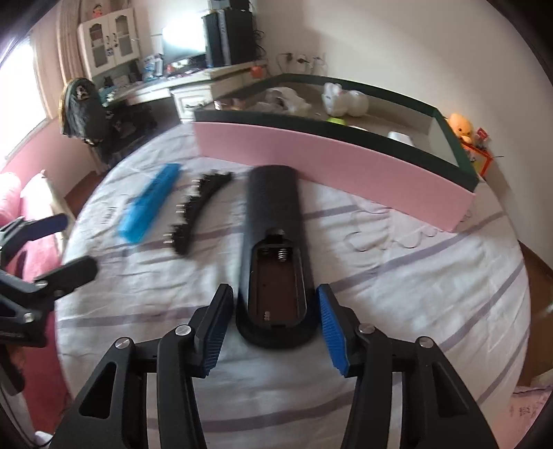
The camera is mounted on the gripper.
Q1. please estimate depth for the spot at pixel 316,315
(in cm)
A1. The camera is 10 cm from the spot at pixel 316,315.

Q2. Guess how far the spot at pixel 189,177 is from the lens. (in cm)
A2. I'd say 20 cm.

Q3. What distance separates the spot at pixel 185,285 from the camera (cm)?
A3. Maybe 13 cm.

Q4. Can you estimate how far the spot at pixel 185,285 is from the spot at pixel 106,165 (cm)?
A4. ~229 cm

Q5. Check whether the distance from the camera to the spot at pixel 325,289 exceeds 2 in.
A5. yes

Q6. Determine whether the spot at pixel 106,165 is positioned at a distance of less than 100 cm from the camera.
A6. no

